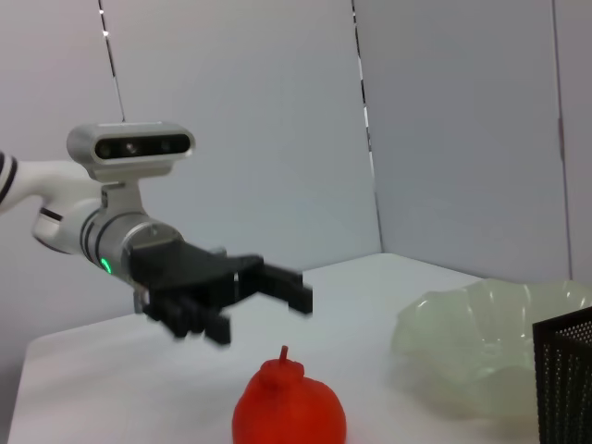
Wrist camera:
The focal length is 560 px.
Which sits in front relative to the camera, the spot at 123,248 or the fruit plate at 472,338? The spot at 123,248, it seems.
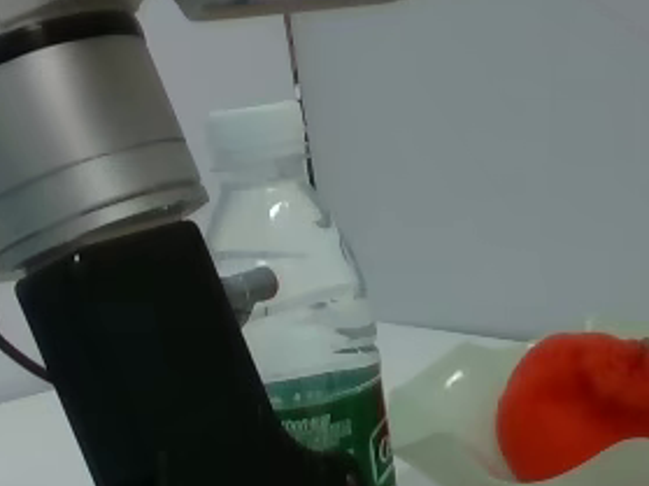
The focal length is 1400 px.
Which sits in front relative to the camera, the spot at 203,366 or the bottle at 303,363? The spot at 203,366, it seems.
